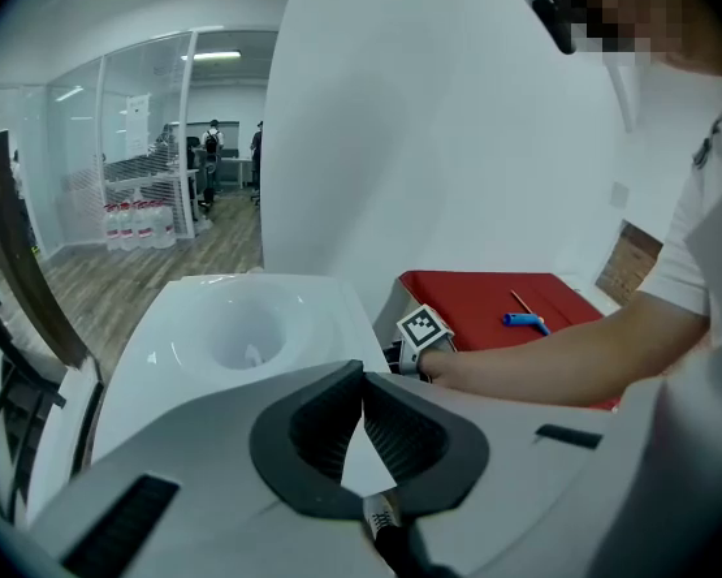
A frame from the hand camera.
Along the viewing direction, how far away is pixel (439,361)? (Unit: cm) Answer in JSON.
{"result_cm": 30.1}
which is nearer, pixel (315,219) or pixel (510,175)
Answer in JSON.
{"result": "pixel (315,219)"}
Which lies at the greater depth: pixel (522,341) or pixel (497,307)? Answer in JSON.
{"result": "pixel (497,307)"}
